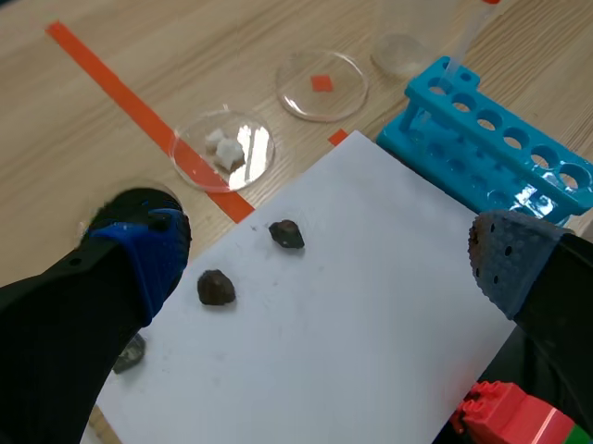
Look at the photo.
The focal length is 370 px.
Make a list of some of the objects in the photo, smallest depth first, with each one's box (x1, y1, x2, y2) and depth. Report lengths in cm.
red toy block: [451, 382, 574, 444], 20.9 cm
dark rock: [113, 334, 145, 374], 23.9 cm
dark rock: [197, 269, 236, 306], 25.6 cm
white paper sheet: [98, 132, 513, 444], 27.0 cm
dark rock: [269, 219, 305, 249], 27.4 cm
clear petri dish: [71, 178, 181, 248], 30.3 cm
white stone: [216, 138, 244, 171], 31.2 cm
blue test tube rack: [377, 57, 593, 225], 31.3 cm
white stone: [206, 128, 226, 149], 31.8 cm
clear petri dish: [169, 108, 275, 192], 32.3 cm
orange tape strip: [45, 22, 254, 223], 33.5 cm
test tube: [372, 0, 458, 76], 33.5 cm
orange tape strip: [328, 129, 348, 146], 33.8 cm
clear petri dish: [276, 50, 369, 122], 36.3 cm
red toy block: [310, 75, 334, 92], 36.4 cm

